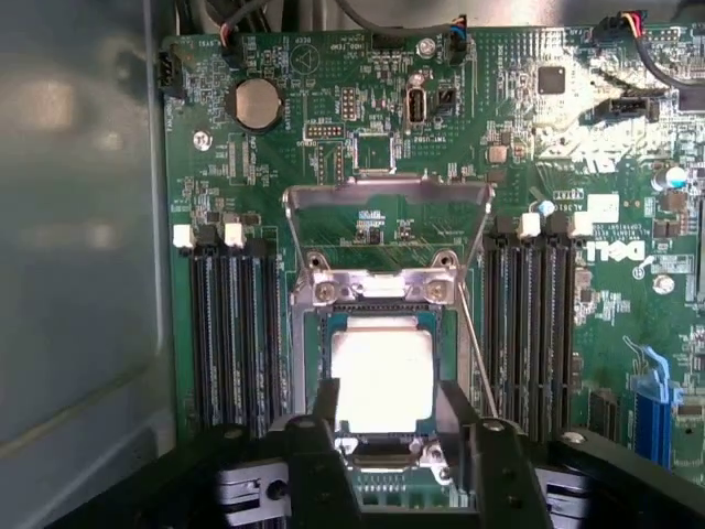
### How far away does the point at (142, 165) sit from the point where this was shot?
Around 170 mm

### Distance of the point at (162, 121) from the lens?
Around 181 mm

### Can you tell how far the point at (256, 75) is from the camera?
Around 180 mm

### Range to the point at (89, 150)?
Around 138 mm

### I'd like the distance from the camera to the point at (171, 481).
Around 84 mm

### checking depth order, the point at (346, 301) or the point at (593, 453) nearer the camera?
The point at (593, 453)

